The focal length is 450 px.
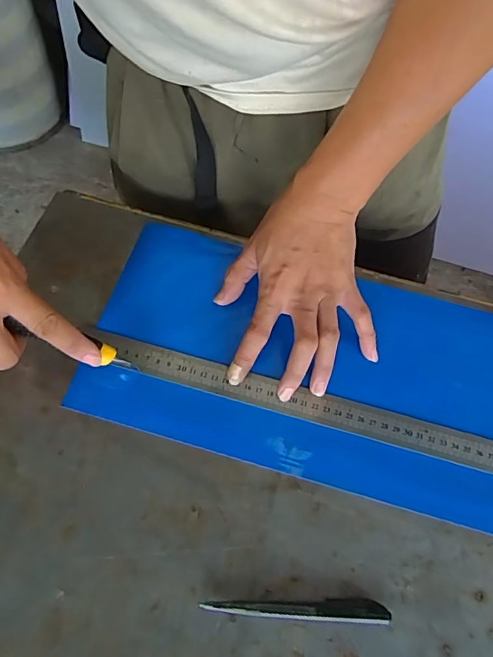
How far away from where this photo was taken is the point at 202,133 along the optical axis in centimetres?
41.2

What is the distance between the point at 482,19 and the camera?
271mm

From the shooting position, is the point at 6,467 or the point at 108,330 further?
the point at 108,330

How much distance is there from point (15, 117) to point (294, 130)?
1287 millimetres

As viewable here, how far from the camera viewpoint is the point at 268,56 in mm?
325

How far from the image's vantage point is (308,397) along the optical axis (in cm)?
38.5

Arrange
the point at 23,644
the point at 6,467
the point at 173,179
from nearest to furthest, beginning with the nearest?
the point at 23,644
the point at 6,467
the point at 173,179

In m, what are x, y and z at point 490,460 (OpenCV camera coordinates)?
(0.202, 0.109, 0.371)

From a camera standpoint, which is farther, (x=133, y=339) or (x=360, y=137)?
(x=133, y=339)

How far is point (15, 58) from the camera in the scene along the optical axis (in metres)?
1.298

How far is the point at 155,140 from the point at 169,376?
0.762 feet

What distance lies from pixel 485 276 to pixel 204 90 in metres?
1.218

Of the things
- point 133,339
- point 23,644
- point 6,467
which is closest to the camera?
point 23,644

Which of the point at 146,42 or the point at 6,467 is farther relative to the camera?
the point at 6,467

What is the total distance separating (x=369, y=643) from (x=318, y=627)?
0.037 m

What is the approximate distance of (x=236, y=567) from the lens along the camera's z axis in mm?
329

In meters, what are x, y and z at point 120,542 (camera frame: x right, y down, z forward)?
(-0.093, 0.159, 0.332)

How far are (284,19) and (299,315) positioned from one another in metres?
0.206

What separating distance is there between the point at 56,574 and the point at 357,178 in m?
0.369

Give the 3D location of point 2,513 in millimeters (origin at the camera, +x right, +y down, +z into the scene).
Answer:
(-183, 139, 335)

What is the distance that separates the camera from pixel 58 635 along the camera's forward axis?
303 millimetres

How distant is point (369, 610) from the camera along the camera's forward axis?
317 millimetres

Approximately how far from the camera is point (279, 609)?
1.009ft
